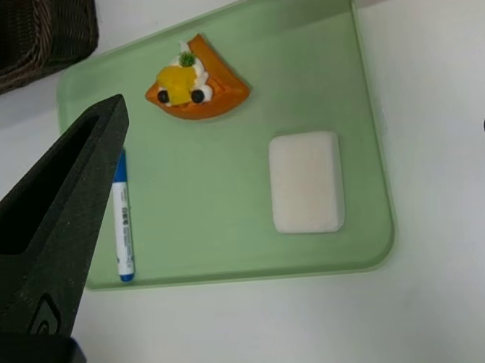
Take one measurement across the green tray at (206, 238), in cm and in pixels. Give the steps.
Real size ≈ 27.0 cm
Opposite edges: (199, 17), (244, 278)
Size in pixels = √((244 - 199)² + (278 - 17)²) = 265 px
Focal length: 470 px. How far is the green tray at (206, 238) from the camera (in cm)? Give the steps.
Depth = focal length × real size / size in pixels = 470 × 27.0 / 265 = 47.9 cm
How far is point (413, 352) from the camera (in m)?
0.377
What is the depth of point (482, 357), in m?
0.354
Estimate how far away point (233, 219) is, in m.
0.463
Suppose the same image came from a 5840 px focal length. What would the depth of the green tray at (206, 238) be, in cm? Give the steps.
Depth = focal length × real size / size in pixels = 5840 × 27.0 / 265 = 595.0 cm
